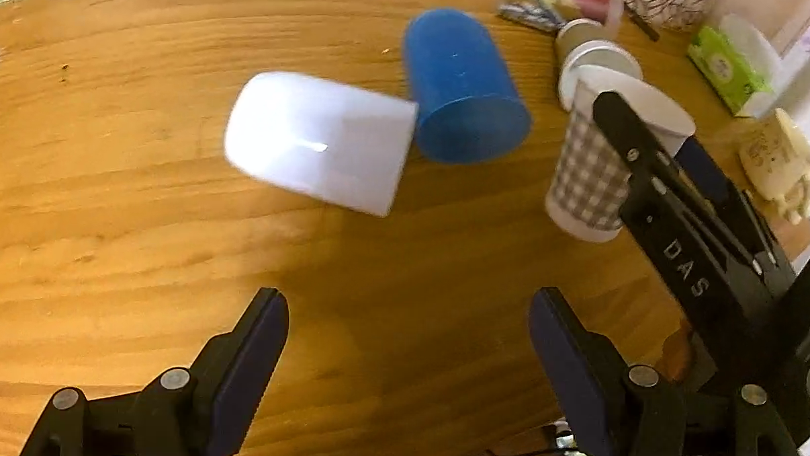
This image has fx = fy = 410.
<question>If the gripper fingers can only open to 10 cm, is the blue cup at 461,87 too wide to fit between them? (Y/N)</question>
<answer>N</answer>
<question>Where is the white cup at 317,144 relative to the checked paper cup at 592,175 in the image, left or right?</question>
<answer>left</answer>
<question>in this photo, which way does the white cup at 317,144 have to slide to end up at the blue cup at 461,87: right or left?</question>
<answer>right</answer>
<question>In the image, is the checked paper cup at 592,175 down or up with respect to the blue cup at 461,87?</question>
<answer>down</answer>
